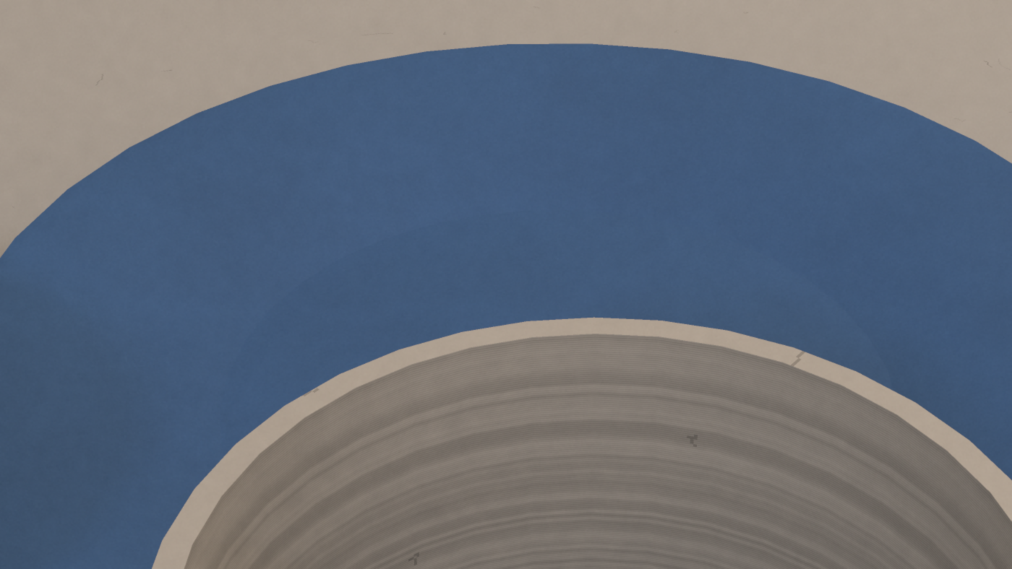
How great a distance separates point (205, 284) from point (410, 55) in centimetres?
9.2

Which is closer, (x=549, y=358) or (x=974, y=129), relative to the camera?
(x=549, y=358)

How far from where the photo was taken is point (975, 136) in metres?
0.442

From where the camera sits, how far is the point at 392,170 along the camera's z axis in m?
0.412

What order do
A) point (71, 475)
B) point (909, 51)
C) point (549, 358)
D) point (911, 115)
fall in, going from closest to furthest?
point (549, 358) → point (71, 475) → point (911, 115) → point (909, 51)

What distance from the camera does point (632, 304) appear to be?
0.376 m

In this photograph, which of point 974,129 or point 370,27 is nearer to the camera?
point 974,129

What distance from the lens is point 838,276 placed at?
381 mm

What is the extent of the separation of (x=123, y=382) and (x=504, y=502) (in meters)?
0.163

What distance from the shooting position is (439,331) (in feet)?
1.210

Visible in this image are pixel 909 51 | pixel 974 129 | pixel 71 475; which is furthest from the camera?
pixel 909 51

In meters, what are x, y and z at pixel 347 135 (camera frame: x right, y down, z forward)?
(-0.038, -0.036, 0.416)

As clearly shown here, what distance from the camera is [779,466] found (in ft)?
0.631

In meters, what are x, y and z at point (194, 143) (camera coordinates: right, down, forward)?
(-0.073, -0.033, 0.403)

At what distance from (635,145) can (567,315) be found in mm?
64

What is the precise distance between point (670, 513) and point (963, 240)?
195 mm

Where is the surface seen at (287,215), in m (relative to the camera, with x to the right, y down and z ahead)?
(-0.050, -0.016, 0.397)

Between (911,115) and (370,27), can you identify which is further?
(370,27)

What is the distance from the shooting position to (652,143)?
0.418m

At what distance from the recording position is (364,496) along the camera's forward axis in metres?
0.191

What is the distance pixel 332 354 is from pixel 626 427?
0.173 m

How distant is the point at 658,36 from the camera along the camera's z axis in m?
0.490

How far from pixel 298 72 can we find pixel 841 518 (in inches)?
12.24
